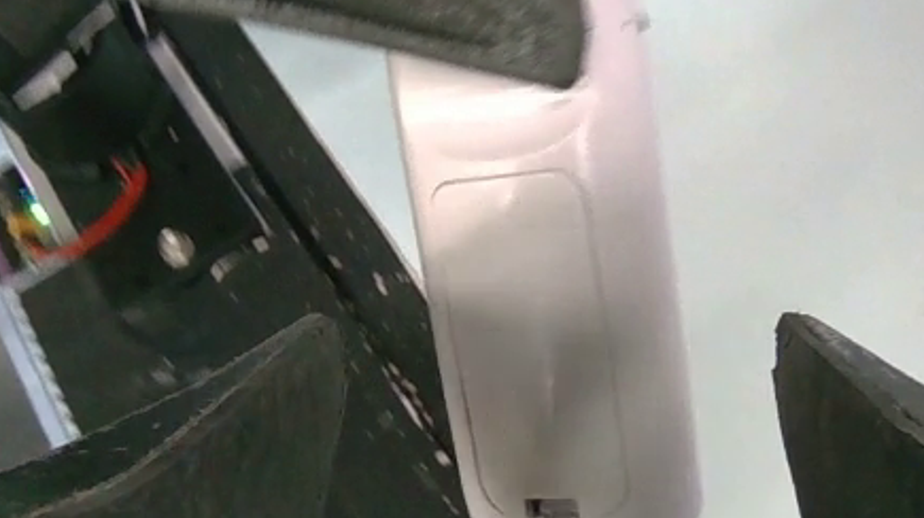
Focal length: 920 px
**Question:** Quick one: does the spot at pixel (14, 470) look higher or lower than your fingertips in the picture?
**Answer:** Lower.

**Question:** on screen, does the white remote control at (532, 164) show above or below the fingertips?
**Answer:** Above.

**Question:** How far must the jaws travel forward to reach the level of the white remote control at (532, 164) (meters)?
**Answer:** Approx. 0.020m.

